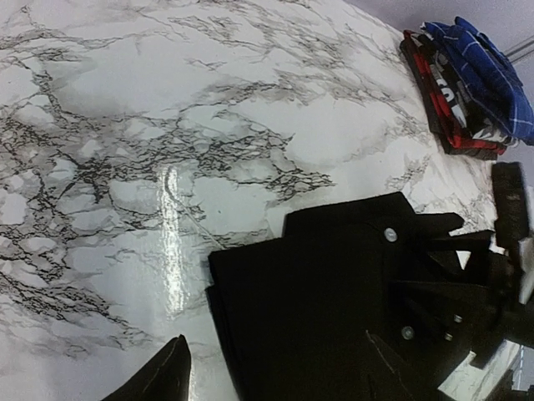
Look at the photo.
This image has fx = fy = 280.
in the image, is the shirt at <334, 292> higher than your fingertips Yes.
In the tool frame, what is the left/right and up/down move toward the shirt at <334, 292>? It's 4.4 centimeters to the right and 5.3 centimeters down in the gripper's frame.
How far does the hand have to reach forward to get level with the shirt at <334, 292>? Looks like 9.0 centimeters.
